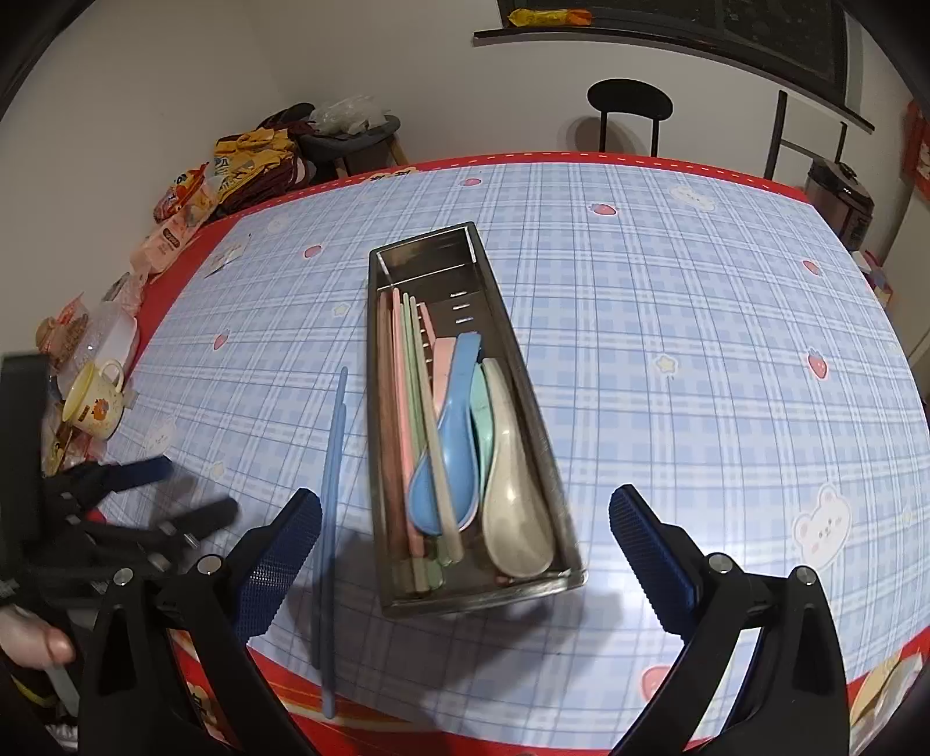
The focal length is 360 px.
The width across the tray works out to 9.5 cm.
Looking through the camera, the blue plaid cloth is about 21.3 cm away.
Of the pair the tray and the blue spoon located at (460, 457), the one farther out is the tray.
